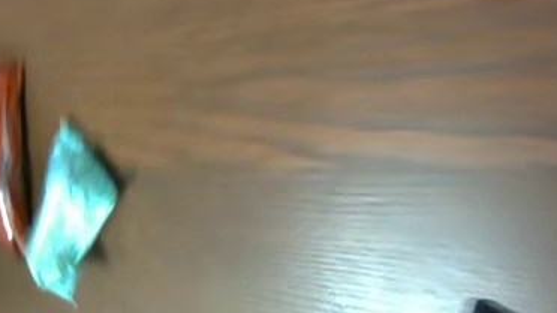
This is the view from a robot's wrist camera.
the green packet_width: 2.0 inches
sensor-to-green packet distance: 13.6 inches
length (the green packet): 4.5 inches
